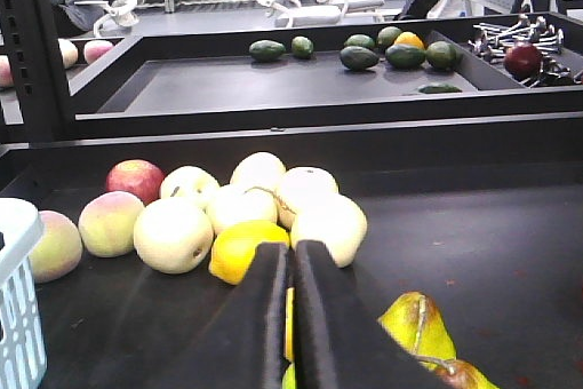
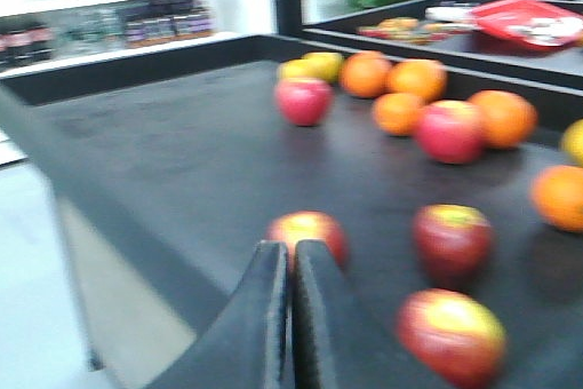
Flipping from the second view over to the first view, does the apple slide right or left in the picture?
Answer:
Left.
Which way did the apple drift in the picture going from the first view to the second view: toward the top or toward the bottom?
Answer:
Toward the top.
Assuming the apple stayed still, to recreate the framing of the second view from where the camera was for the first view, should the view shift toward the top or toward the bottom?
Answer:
Toward the bottom.
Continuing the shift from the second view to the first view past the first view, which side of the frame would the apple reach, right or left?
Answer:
Left.
